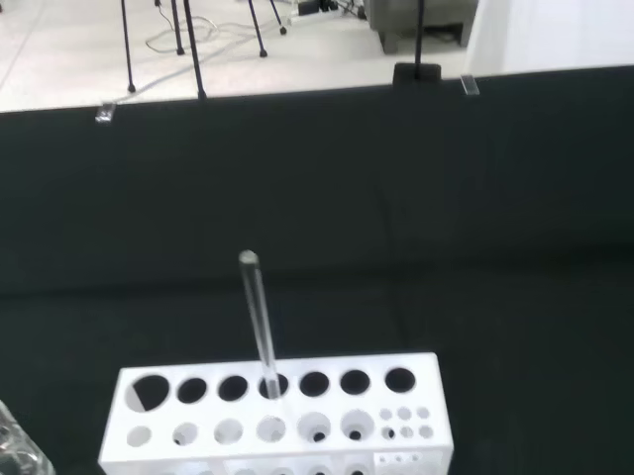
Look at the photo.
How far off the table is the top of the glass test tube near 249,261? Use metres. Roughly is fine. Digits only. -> 0.25
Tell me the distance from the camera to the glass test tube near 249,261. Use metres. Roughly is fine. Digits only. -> 0.29
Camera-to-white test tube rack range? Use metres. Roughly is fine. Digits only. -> 0.40
